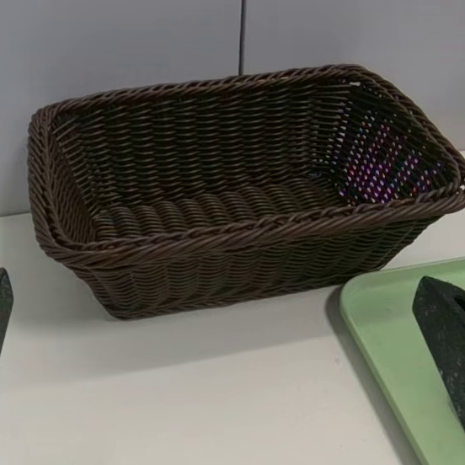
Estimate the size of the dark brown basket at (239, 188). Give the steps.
Physical size ≈ 29.8 cm
Opposite edges: (33, 218), (459, 155)
Size in pixels = √((459 - 33)² + (218 - 155)²) = 431 px
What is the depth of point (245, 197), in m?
0.506
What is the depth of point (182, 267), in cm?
36.0
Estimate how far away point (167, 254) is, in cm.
32.9
